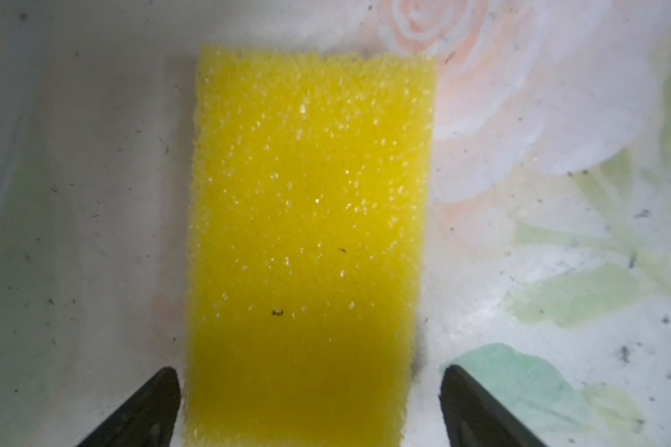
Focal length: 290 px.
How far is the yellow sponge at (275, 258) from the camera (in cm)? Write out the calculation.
Actual span ~ 8.3 cm
Edges: (190, 253), (419, 269)
Span in pixels = sqrt((419 - 190)**2 + (269 - 253)**2) = 230 px
Depth = focal length * actual span / span in pixels = 290 * 8.3 / 230 = 10.5 cm
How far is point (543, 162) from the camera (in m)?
0.10
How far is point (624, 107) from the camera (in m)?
0.10
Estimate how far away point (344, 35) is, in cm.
10.0
